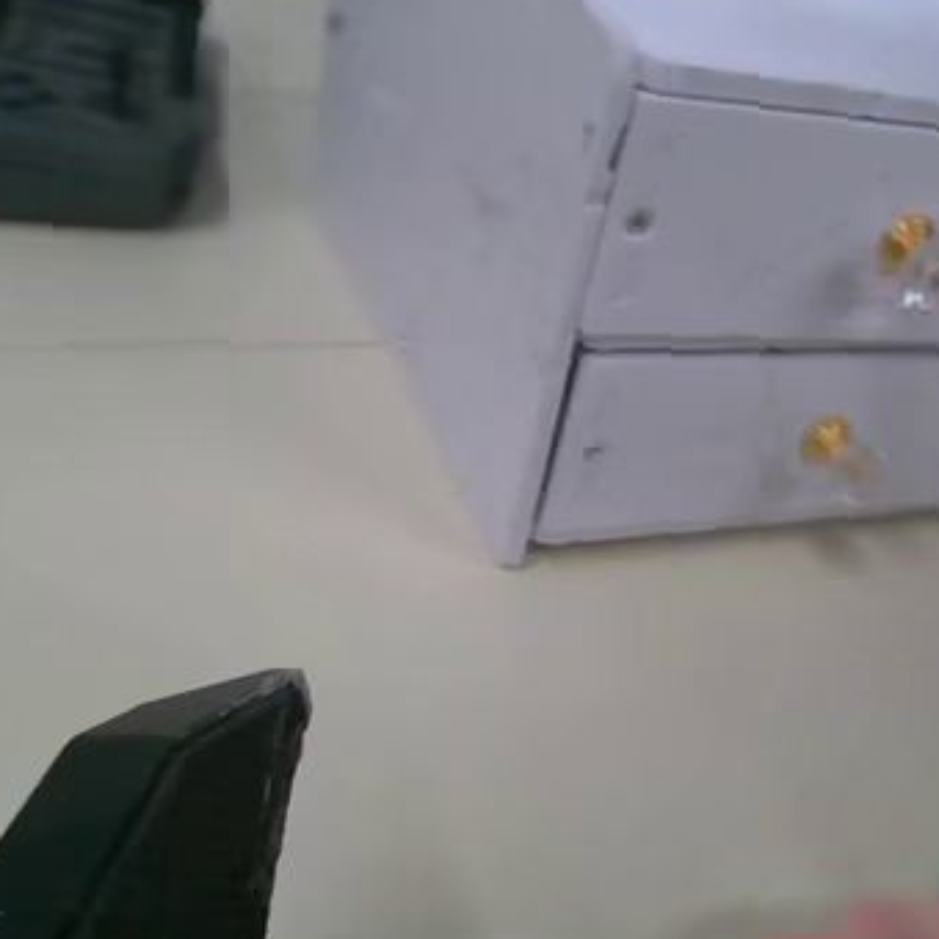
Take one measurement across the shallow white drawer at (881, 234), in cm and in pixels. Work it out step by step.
Actual size ~ 4.8 cm
Edge pixels: (870, 341), (894, 126)
Size in pixels = sqrt((894 - 870)**2 + (341 - 126)**2) = 216 px
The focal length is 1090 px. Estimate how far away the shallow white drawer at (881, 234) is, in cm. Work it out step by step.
Distance from the camera = focal length * actual size / size in pixels = 1090 * 4.8 / 216 = 24.2 cm
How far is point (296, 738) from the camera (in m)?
0.098
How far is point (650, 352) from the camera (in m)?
0.242
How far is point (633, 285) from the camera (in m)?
0.226
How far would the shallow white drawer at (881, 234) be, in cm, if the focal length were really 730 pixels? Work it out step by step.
Distance from the camera = focal length * actual size / size in pixels = 730 * 4.8 / 216 = 16.2 cm
